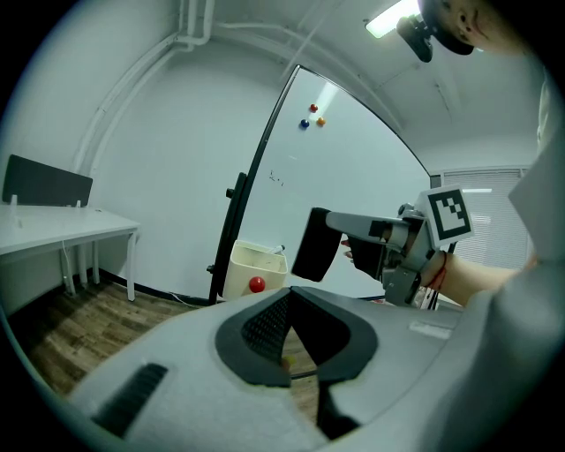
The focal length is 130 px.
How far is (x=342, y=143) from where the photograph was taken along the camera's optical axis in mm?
414

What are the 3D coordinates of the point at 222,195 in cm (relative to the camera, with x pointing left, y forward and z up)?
(53.5, 107.3, 25.5)

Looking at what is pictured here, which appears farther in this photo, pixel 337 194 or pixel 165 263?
pixel 165 263

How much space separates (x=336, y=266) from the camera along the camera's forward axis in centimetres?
42.2

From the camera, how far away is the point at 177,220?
3.197ft

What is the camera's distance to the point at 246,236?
336 millimetres

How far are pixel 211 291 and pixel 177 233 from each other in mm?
1029

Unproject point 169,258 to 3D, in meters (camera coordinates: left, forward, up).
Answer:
(1.061, 0.986, -0.306)

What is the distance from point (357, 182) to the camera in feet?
1.432

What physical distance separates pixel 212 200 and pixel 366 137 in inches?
45.33

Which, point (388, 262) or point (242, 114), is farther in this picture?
point (242, 114)

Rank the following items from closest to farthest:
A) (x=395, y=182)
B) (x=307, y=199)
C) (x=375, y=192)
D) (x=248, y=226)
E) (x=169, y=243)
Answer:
(x=248, y=226)
(x=307, y=199)
(x=375, y=192)
(x=395, y=182)
(x=169, y=243)

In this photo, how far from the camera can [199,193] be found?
1011 millimetres

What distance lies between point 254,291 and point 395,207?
67.4cm

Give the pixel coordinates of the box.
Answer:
(253, 266)

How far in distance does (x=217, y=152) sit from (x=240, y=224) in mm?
1051

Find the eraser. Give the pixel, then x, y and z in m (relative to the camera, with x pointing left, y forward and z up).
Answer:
(316, 244), at (-0.048, 0.197, -0.030)

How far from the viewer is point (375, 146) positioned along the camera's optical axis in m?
0.467

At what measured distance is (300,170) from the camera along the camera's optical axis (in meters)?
0.372
